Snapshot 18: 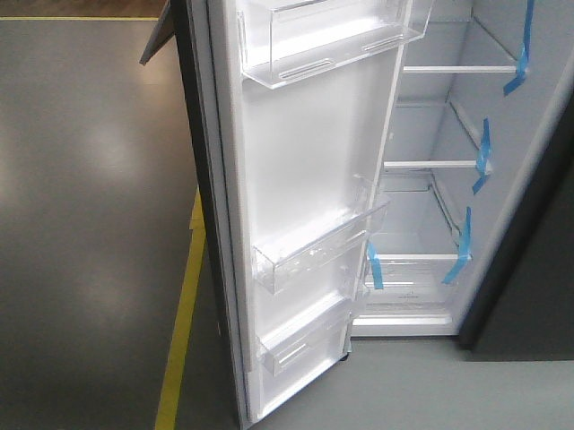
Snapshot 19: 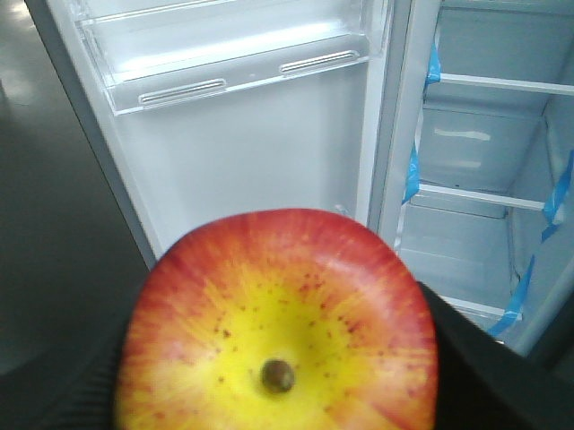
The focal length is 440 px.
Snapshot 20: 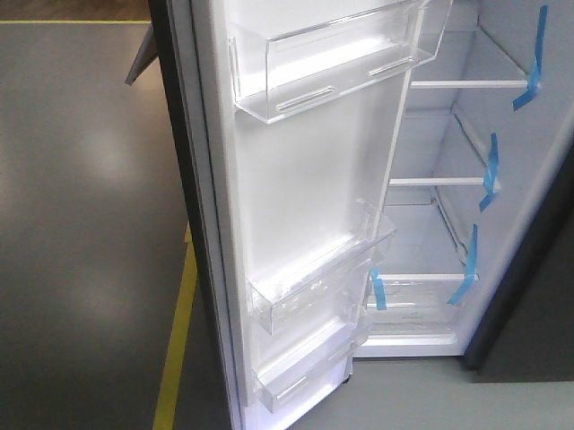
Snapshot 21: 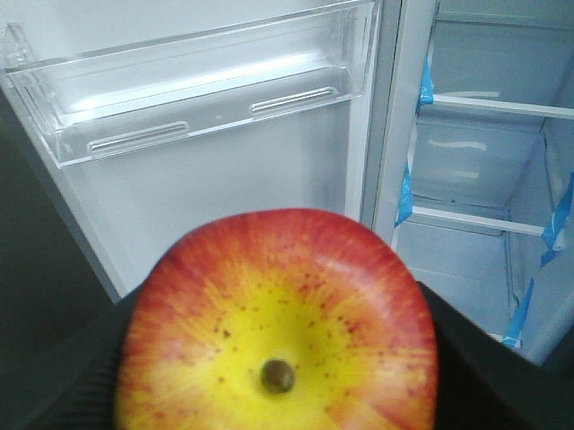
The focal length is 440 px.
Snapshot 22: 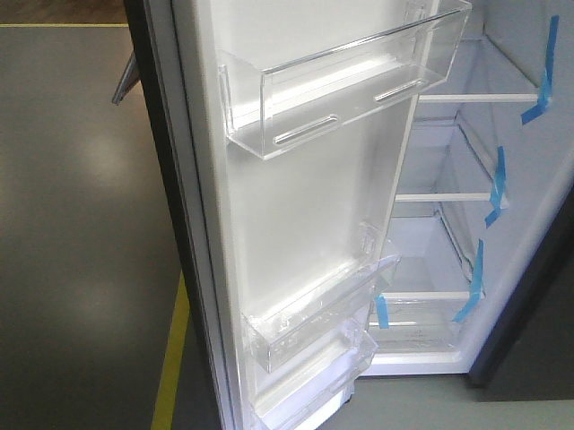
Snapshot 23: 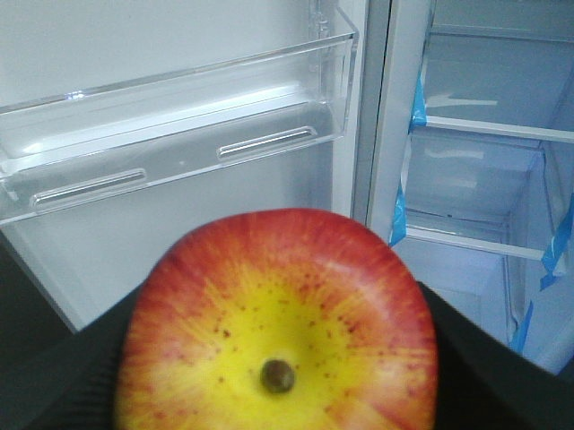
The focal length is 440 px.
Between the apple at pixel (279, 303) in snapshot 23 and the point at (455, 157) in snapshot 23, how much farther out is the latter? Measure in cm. I'd say 93.2 cm.
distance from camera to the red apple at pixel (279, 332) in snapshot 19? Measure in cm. Close to 9.1 cm.
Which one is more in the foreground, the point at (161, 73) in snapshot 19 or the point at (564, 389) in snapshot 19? Closer: the point at (564, 389) in snapshot 19
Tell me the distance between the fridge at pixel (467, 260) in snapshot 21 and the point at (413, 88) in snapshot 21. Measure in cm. The distance is about 75.2 cm.
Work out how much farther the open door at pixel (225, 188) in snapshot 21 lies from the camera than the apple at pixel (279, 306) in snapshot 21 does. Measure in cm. 40.9 cm.
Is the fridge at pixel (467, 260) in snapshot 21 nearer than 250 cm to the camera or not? yes
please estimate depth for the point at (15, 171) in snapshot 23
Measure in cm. Its depth is about 32.5 cm.
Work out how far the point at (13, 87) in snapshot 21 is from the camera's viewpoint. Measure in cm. Maybe 32.0 cm.
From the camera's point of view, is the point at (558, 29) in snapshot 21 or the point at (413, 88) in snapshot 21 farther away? The point at (558, 29) in snapshot 21 is more distant.
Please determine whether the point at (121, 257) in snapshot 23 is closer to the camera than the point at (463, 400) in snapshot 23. no
